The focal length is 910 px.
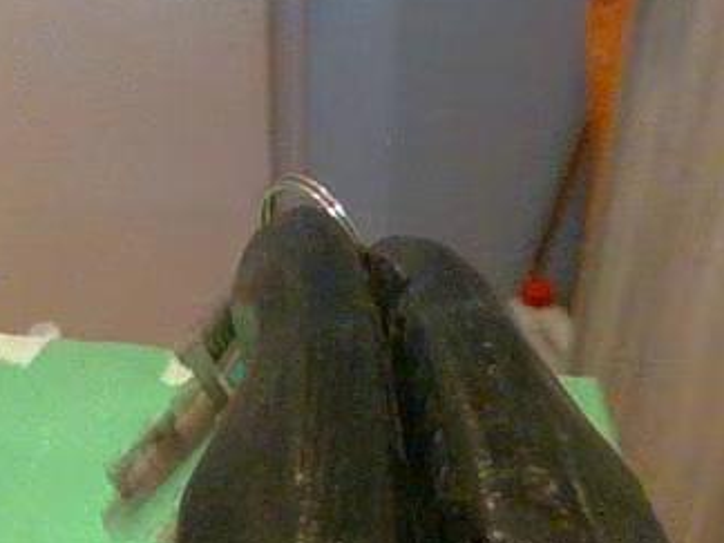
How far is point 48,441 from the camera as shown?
438 mm

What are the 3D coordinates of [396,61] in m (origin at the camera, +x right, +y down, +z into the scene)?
(0.034, -0.208, 0.887)

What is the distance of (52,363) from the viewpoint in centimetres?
49.4

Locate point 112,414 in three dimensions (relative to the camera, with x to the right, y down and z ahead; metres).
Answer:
(-0.127, 0.073, 0.455)

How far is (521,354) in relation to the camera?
7.2 cm

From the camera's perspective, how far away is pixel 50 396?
0.468 m

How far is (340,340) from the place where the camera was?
0.072m

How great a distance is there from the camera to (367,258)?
91 millimetres

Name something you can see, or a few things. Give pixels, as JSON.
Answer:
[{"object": "keys", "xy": [184, 425]}]

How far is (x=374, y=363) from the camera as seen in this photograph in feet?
0.235

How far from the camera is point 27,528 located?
38.7 centimetres
